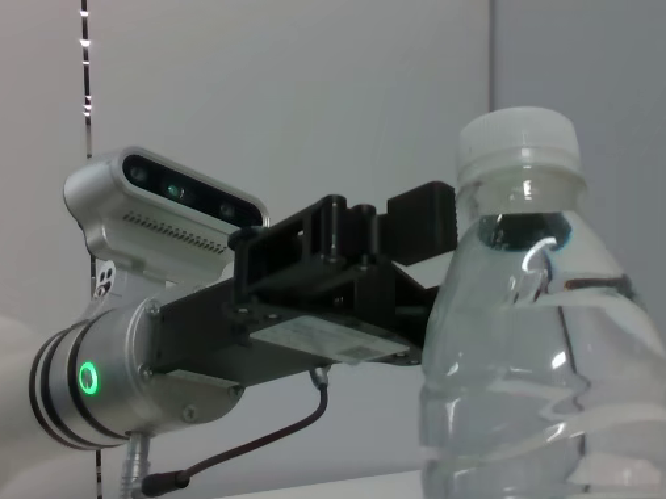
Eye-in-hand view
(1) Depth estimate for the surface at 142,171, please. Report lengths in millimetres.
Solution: 370 millimetres
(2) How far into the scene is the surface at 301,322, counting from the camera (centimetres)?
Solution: 24.8 centimetres
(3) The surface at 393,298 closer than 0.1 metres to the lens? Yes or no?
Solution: No
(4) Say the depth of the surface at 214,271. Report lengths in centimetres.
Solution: 40.2 centimetres
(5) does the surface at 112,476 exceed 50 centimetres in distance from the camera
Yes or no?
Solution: Yes
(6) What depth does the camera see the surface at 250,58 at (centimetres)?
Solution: 76.3 centimetres
